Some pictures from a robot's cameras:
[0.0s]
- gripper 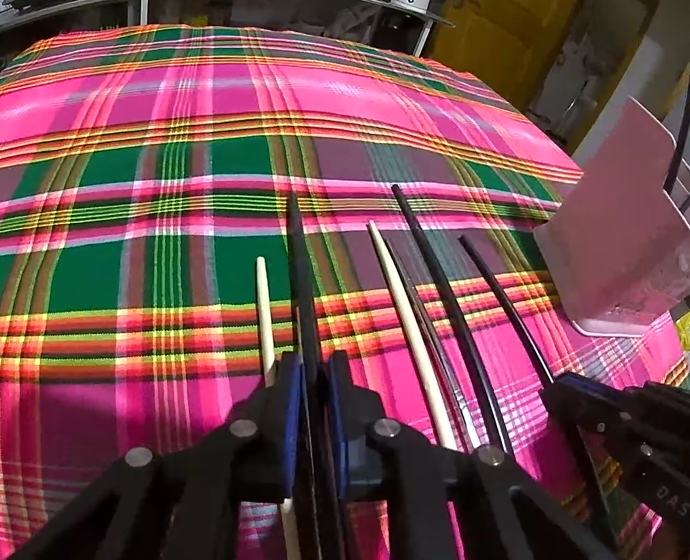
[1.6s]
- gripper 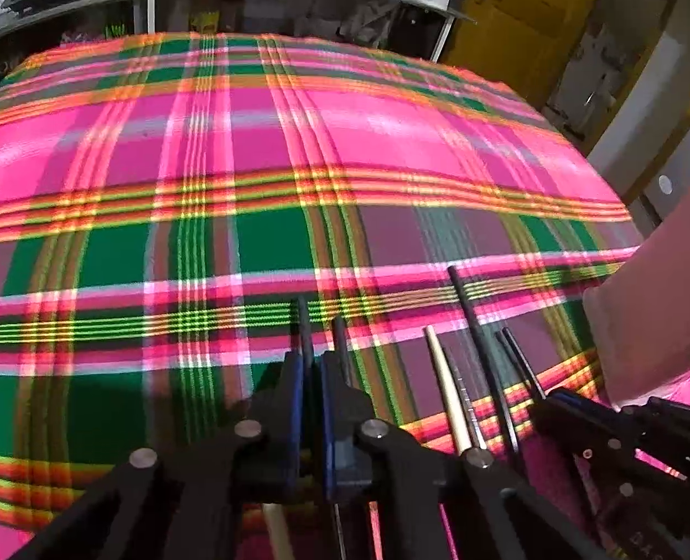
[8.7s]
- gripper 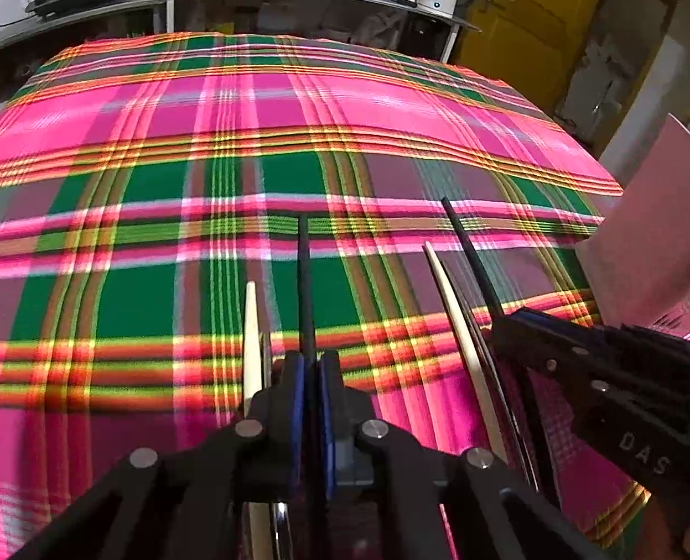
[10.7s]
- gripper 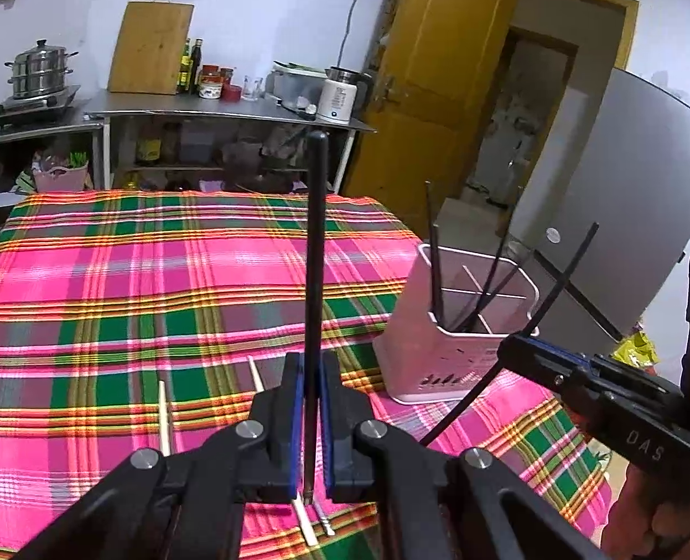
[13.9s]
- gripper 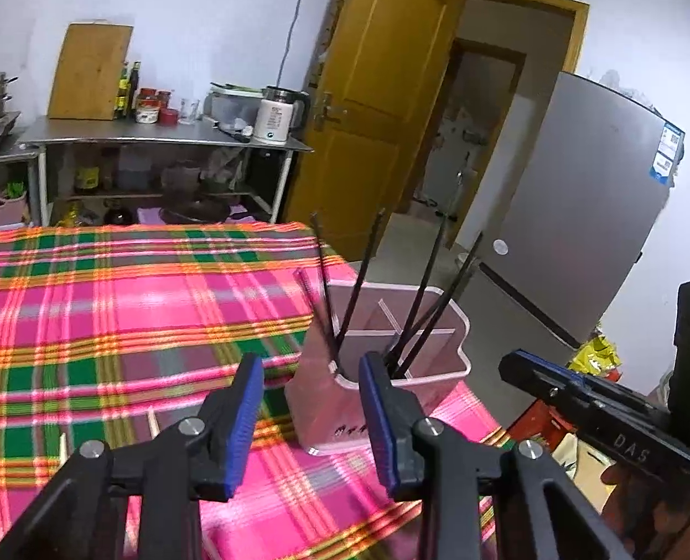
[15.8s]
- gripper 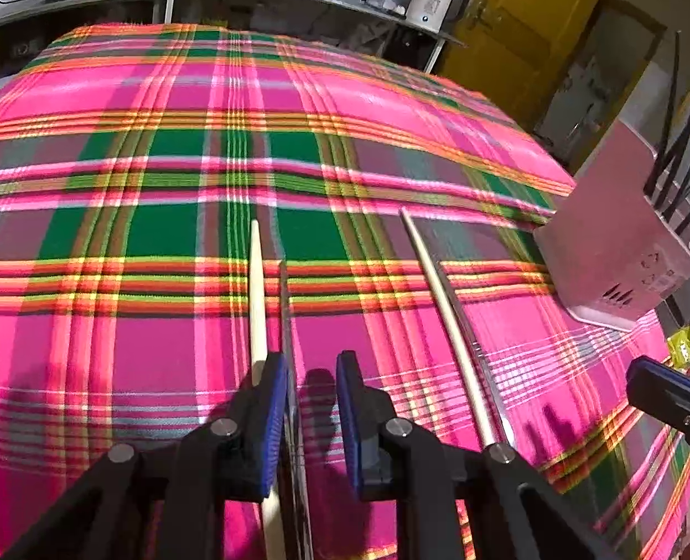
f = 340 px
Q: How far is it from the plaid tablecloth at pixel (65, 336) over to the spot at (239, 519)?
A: 3.8 inches
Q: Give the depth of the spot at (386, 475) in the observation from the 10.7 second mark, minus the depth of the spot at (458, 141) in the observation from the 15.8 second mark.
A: -10.5 inches
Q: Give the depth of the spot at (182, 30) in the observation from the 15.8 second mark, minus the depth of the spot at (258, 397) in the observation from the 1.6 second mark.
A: 9.4 inches
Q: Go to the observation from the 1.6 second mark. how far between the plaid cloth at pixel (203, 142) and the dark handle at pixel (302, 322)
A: 5.1 inches
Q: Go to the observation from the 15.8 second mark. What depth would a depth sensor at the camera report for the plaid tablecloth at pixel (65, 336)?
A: 3.9 inches
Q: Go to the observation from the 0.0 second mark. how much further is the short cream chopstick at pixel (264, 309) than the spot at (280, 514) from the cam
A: 1.7 inches
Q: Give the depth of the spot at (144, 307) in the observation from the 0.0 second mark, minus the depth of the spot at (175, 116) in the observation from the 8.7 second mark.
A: -3.1 inches
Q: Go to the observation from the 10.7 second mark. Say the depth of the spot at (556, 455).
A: 12.9 inches
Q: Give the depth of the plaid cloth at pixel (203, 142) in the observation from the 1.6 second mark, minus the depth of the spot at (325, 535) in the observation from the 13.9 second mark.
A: -1.9 inches
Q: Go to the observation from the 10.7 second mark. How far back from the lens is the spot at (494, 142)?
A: 131.3 inches
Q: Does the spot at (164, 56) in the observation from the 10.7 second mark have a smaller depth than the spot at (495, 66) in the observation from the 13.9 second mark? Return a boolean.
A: True
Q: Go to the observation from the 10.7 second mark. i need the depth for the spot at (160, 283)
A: 14.4 inches
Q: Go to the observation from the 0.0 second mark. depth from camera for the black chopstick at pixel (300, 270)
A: 6.0 inches
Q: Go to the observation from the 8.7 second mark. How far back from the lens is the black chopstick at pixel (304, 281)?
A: 5.8 inches
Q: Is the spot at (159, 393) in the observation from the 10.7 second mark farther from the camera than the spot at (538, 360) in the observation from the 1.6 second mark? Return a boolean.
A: True
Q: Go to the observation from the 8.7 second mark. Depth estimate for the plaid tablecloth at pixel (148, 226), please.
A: 5.6 inches
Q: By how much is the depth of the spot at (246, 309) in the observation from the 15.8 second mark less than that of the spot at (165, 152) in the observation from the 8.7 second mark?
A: 1.4 inches
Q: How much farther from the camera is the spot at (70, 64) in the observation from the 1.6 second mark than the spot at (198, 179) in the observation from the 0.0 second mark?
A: 2.3 inches
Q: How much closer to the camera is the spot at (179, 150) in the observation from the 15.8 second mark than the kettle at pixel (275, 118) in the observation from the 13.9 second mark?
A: 40.9 inches
